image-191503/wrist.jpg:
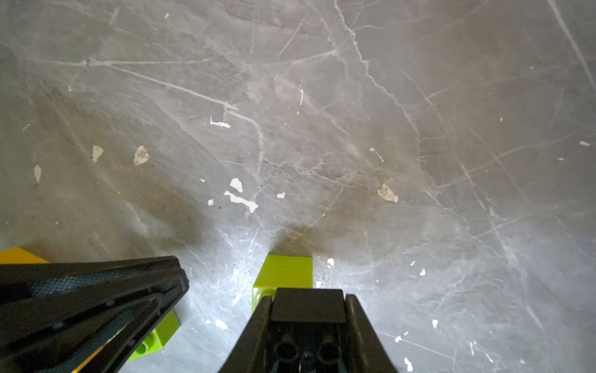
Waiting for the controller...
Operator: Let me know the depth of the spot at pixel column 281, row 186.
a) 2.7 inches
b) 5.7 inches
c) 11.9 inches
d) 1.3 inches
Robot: b
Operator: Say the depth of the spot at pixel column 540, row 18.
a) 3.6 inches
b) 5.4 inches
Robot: b
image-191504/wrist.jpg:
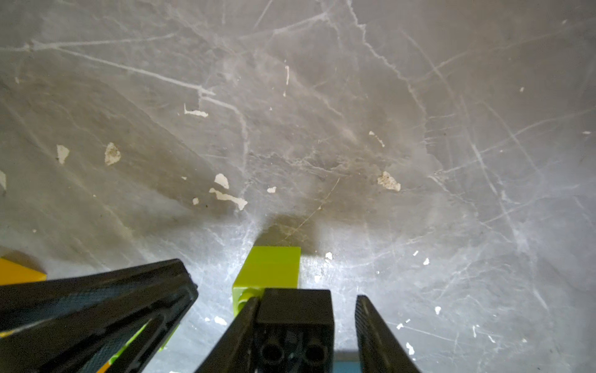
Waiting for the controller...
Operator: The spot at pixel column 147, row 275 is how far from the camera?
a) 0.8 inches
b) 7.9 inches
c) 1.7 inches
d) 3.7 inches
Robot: d
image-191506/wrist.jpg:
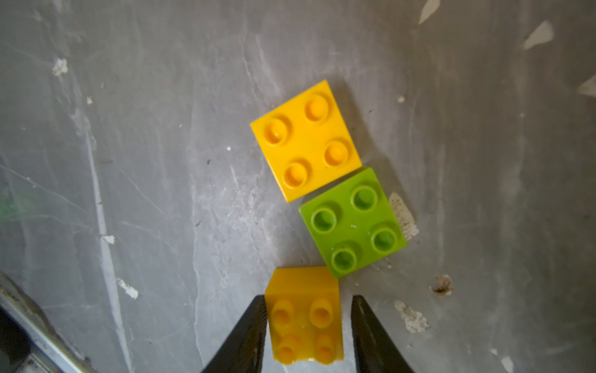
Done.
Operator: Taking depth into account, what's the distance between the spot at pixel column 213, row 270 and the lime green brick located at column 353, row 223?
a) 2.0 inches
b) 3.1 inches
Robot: b
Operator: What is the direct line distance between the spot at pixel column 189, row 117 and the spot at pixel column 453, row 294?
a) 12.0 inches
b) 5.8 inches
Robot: b
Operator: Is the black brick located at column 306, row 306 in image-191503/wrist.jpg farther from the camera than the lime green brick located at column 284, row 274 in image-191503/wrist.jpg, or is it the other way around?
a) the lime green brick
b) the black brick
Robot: a
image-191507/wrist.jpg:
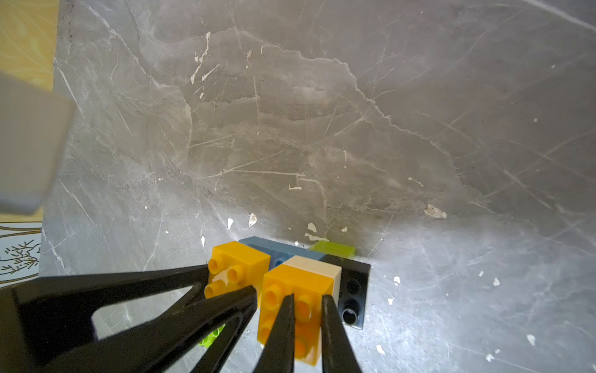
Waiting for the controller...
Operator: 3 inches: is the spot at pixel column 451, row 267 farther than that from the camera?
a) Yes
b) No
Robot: a
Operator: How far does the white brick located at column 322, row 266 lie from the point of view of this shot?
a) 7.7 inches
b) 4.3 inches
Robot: b
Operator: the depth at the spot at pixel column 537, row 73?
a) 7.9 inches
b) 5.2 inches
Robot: b
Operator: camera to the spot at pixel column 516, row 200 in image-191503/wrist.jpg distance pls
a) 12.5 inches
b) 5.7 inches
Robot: b
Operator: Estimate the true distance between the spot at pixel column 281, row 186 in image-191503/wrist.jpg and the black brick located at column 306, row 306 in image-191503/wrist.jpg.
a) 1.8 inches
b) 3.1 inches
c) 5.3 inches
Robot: b
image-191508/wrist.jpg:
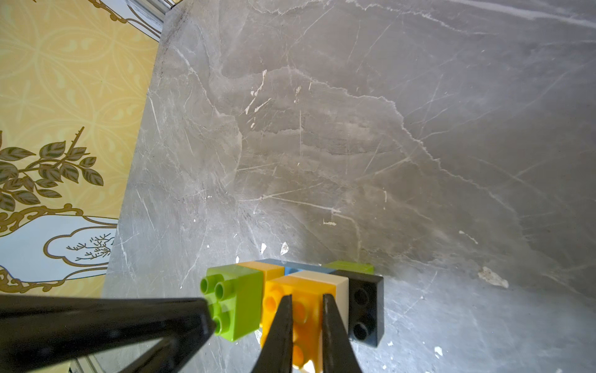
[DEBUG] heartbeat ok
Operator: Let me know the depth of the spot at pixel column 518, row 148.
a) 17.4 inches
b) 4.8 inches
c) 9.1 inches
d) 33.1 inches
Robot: b
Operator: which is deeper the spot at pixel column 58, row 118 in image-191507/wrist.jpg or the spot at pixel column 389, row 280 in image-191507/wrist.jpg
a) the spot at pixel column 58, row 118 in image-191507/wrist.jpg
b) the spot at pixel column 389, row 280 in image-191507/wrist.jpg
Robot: a
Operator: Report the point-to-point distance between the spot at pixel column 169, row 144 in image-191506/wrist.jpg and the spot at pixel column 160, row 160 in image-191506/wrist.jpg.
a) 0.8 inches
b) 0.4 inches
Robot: b
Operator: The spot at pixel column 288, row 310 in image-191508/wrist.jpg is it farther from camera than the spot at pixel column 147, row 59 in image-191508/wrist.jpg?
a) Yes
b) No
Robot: b
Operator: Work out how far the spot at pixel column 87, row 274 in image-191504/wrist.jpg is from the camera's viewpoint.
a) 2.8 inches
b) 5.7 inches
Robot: b
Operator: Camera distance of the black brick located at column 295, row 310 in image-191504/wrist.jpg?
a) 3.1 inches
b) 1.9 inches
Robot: a
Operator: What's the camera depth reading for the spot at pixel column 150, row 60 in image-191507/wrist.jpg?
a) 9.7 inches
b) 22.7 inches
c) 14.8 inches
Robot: a
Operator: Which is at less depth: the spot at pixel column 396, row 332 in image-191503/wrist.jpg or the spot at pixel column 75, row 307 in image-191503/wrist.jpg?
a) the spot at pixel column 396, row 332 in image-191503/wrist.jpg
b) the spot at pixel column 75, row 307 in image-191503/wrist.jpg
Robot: b
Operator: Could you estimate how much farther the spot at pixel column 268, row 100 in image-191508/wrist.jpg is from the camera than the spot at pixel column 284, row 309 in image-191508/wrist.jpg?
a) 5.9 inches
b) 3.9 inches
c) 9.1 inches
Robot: a
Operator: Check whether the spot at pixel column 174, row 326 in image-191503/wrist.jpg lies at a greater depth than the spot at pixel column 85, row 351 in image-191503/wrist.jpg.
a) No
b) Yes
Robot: b
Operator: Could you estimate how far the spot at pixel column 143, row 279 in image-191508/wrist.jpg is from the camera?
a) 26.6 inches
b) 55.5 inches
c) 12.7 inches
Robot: c
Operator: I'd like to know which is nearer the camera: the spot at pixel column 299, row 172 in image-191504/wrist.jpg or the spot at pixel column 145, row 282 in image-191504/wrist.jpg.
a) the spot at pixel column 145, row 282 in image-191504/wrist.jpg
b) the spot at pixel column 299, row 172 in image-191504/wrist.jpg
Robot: a
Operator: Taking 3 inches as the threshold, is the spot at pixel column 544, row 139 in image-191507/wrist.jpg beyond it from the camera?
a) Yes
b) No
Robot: a
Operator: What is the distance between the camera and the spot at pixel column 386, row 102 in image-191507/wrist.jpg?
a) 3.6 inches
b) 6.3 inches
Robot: b
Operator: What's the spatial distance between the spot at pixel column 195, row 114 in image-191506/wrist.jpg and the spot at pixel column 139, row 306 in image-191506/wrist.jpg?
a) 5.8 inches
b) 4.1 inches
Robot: b
